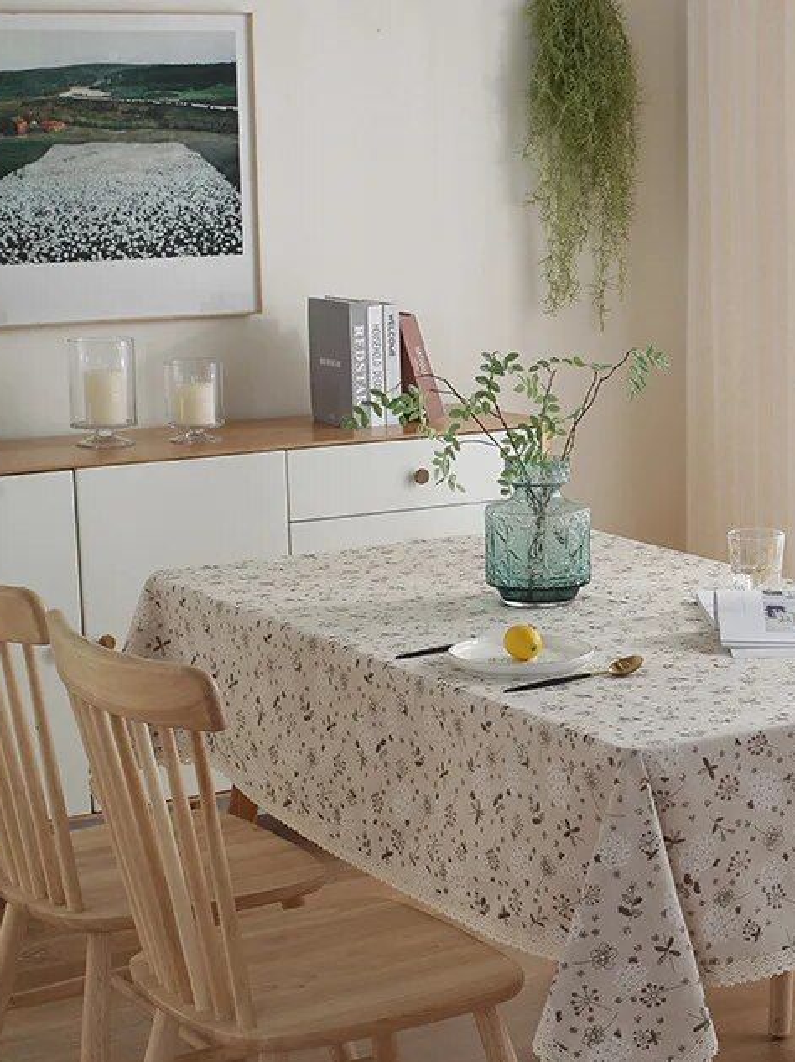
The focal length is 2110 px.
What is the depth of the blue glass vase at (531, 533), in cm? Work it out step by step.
Edges: (538, 463), (538, 605)
Real size: about 21.0 cm
Size in pixels = 605 - 463 = 142 px
Distance from the camera = focal length * real size / size in pixels = 2110 * 21.0 / 142 = 312.0 cm
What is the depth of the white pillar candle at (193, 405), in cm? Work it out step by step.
Edges: (196, 380), (196, 430)
Real size: about 10.3 cm
Size in pixels = 430 - 380 = 50 px
Distance from the camera = focal length * real size / size in pixels = 2110 * 10.3 / 50 = 434.7 cm
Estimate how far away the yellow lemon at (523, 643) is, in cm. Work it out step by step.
Edges: (503, 643), (543, 643)
Real size: about 5.2 cm
Size in pixels = 543 - 503 = 40 px
Distance from the camera = focal length * real size / size in pixels = 2110 * 5.2 / 40 = 274.3 cm
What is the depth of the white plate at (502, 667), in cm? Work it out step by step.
Edges: (448, 652), (593, 660)
Real size: about 19.0 cm
Size in pixels = sqrt((593 - 448)^2 + (660 - 652)^2) = 145 px
Distance from the camera = focal length * real size / size in pixels = 2110 * 19.0 / 145 = 276.5 cm
